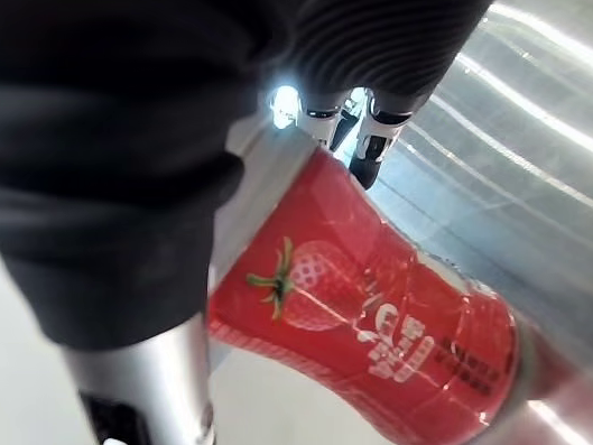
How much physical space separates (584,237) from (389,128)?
16.4 cm

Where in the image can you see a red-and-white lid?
[385, 325]

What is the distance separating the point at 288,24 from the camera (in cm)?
5.7

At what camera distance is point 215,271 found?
3.99 inches

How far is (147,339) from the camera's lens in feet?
0.197

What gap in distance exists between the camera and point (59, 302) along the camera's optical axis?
0.177 feet

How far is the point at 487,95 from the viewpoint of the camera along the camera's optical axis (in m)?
0.265

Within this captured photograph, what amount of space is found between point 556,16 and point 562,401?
231 millimetres

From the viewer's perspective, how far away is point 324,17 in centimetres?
7.4

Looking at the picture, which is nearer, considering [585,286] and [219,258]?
[219,258]

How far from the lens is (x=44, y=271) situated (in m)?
0.051

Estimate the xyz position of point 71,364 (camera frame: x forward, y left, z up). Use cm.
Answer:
(6.2, 4.5, -2.8)

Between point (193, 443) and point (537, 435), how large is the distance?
185 mm

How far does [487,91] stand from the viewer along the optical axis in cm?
26.5

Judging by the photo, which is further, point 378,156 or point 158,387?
point 378,156

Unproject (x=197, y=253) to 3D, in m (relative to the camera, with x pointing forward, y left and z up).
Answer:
(0.061, 0.018, -0.006)

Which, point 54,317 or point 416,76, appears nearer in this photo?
point 54,317
